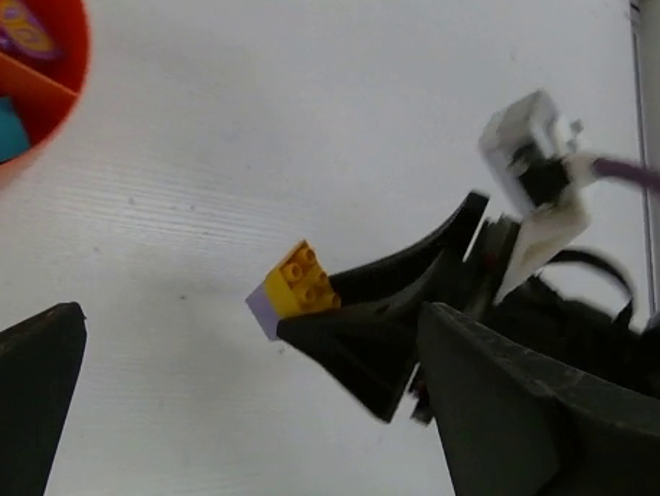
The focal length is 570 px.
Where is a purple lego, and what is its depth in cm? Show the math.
Location: (260, 306)
Edges: (253, 291), (277, 338)
Apparent size = √((277 - 253)² + (338 - 291)²) = 53 px
Real size ≈ 3.0 cm
Distance = focal length × real size / apparent size = 570 × 3.0 / 53 = 32.3 cm
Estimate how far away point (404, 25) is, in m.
0.530
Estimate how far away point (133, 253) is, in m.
0.369
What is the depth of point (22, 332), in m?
0.120
